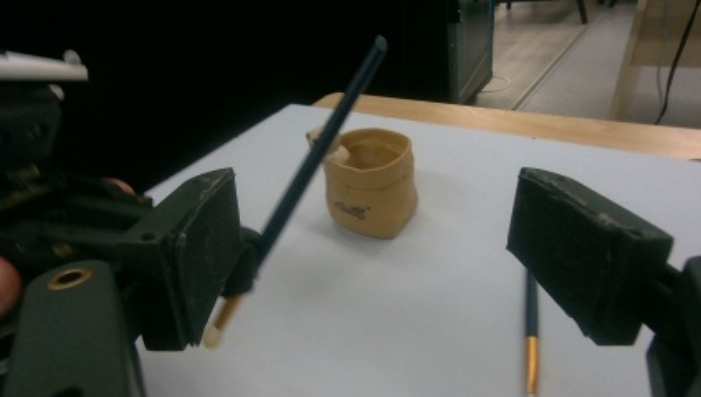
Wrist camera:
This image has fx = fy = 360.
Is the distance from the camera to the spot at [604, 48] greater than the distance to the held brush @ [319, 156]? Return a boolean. True
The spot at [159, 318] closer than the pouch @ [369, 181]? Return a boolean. True
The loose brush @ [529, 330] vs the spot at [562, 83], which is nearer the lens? loose brush @ [529, 330]
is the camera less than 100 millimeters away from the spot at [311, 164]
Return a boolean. False
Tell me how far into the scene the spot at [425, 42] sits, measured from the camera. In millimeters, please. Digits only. 1421
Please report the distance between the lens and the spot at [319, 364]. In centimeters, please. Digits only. 24.3
